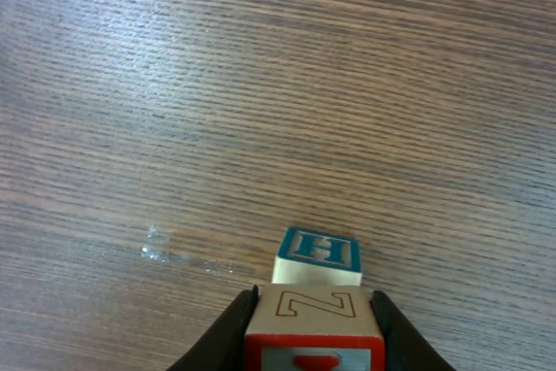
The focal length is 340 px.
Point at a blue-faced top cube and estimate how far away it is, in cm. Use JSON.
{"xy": [322, 248], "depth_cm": 12.3}
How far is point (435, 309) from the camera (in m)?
0.147
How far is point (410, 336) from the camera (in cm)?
6.7
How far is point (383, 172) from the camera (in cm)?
13.4
